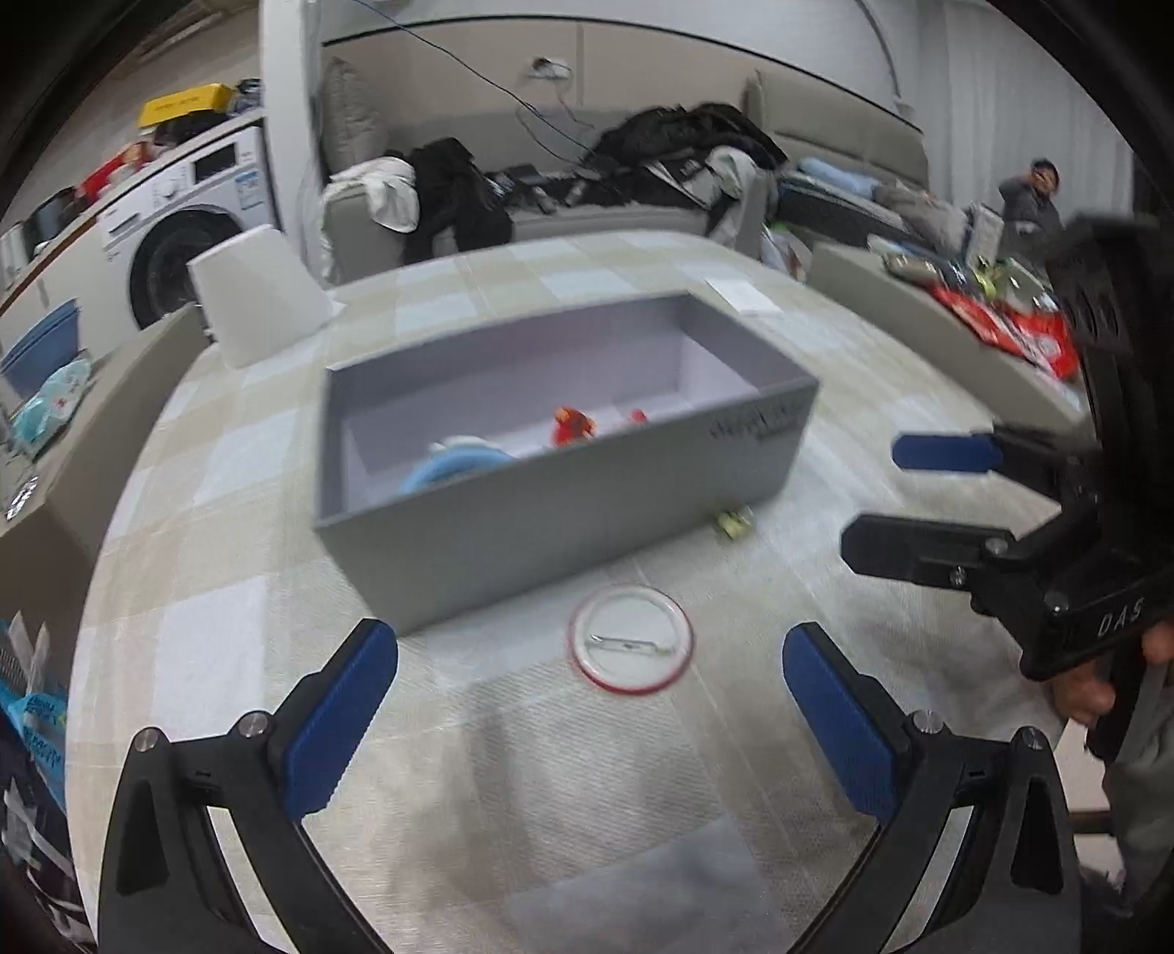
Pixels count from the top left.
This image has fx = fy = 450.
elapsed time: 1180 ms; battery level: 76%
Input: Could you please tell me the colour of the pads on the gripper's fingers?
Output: The pads on the gripper's fingers are blue.
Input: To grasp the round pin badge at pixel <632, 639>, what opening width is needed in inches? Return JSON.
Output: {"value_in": 1.7}
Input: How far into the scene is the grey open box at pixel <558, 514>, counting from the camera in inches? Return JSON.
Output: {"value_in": 5.6}
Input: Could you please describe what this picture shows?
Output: A gripper is held over a table with a checked cloth, where an open box with a few small items inside sits near a round pin badge, with a second gripper at the right and a cluttered room with a washing machine and a sofa behind.
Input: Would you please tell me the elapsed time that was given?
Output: The elapsed time given is 1180 ms.
